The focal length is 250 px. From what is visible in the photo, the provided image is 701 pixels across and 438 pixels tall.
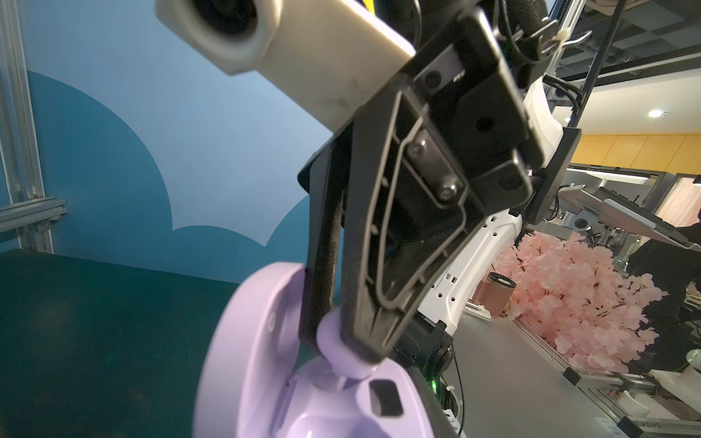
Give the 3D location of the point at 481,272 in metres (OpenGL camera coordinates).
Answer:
(0.199, -0.040, -0.356)

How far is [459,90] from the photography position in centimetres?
9.0

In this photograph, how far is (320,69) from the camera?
97 mm

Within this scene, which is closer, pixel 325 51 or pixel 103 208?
pixel 325 51

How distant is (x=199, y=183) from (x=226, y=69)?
547mm

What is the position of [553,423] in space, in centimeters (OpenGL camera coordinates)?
(39.1, -31.3, -45.7)

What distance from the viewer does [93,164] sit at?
506mm

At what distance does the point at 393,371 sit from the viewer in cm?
7.7

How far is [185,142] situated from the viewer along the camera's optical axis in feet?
1.694

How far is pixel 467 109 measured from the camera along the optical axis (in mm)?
88

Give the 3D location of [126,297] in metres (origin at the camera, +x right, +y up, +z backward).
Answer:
(-0.410, -0.093, -0.462)

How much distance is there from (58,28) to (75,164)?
21.8 centimetres

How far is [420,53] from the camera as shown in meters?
0.087

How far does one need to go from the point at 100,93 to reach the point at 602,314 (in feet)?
4.213

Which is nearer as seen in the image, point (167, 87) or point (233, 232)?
point (167, 87)

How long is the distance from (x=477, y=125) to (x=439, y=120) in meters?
0.013

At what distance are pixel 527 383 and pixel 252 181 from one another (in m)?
0.744

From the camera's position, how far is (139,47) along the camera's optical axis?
0.449m

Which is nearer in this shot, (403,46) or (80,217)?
(403,46)

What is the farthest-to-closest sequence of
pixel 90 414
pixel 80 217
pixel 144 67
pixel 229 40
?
pixel 80 217 > pixel 144 67 > pixel 90 414 > pixel 229 40

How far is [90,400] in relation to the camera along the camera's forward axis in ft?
0.978

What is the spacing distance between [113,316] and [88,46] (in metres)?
0.447

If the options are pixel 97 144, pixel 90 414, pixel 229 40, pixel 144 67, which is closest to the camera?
pixel 229 40
